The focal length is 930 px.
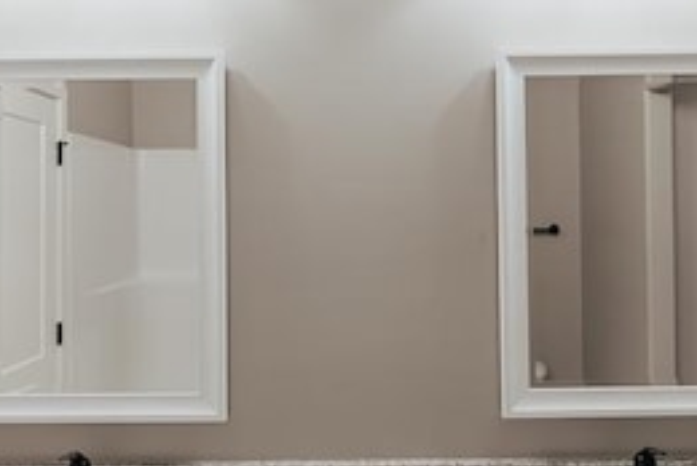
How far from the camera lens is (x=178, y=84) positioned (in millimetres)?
1888

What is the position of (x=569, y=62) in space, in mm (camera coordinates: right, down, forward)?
(450, -347, 1867)

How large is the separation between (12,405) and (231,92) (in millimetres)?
780

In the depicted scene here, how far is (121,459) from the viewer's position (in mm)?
1925

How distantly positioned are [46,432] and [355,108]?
3.02 feet

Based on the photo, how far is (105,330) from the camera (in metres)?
1.90

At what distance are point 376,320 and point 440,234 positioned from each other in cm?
22

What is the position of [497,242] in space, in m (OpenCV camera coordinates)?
(0.31, 0.02, 1.90)

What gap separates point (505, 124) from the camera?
73.4 inches

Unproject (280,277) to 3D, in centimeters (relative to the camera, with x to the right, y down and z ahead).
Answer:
(-14, 9, 192)

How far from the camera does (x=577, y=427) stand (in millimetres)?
1912

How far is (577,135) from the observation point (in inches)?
74.0

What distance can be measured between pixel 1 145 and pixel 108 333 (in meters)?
0.44

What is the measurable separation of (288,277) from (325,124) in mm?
325

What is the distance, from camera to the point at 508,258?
1.88 meters

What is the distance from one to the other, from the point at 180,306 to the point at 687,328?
104cm

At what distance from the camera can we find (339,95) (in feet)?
6.25

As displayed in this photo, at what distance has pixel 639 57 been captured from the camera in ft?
6.12
